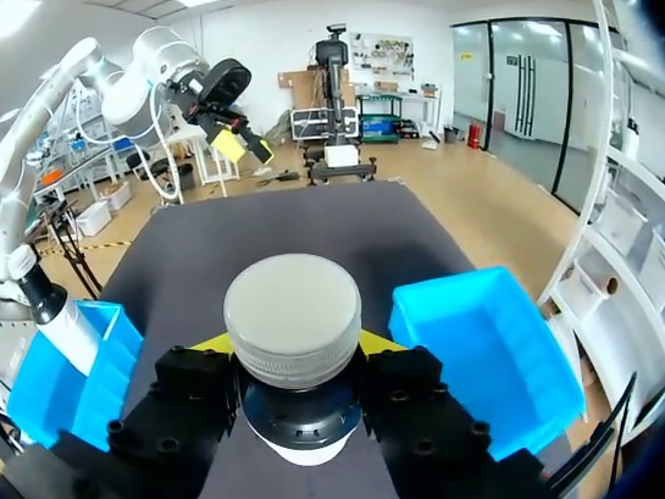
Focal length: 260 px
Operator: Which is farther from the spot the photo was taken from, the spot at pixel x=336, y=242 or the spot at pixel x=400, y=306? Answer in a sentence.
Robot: The spot at pixel x=336, y=242 is more distant.
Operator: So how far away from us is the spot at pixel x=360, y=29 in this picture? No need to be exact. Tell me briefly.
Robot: Maybe 3.13 meters.
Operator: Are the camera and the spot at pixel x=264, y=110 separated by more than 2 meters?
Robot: yes
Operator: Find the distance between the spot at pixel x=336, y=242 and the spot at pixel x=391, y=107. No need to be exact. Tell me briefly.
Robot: About 4.16 meters apart.
